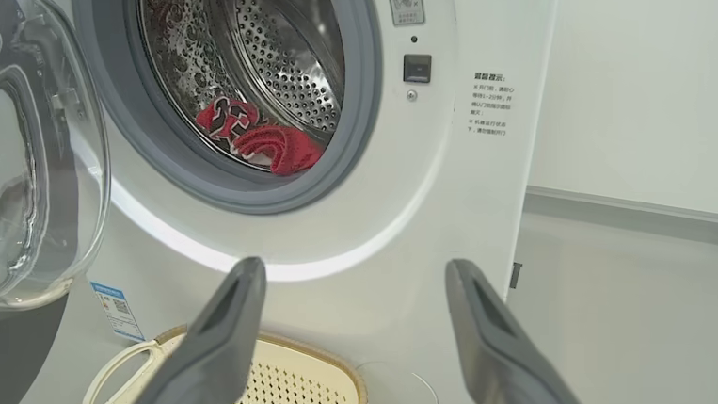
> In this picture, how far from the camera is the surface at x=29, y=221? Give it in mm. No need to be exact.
272
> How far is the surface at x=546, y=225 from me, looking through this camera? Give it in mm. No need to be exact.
987
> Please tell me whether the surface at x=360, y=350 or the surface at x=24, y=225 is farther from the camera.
surface at x=360, y=350
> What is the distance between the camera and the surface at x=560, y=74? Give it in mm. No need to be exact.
853
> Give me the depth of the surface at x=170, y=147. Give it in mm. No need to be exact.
505
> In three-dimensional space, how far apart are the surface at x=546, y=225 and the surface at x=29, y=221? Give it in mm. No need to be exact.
928
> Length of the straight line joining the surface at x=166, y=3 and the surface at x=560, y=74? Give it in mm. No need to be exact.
658
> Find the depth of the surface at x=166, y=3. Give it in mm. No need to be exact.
582
